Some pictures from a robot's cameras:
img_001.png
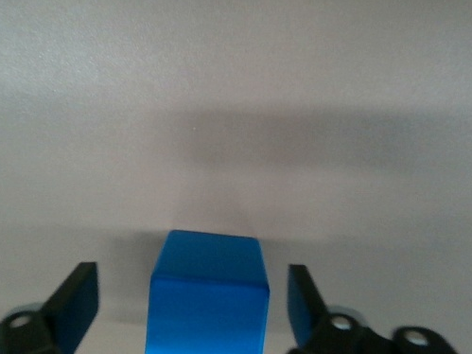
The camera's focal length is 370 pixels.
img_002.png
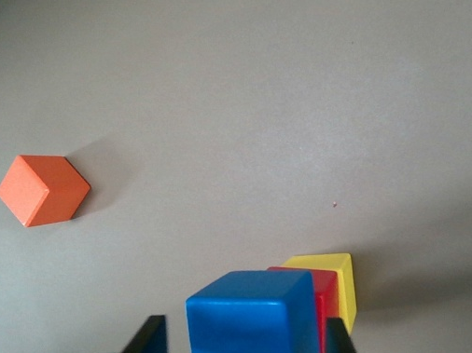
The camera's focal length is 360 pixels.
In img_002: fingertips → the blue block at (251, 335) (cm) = 1
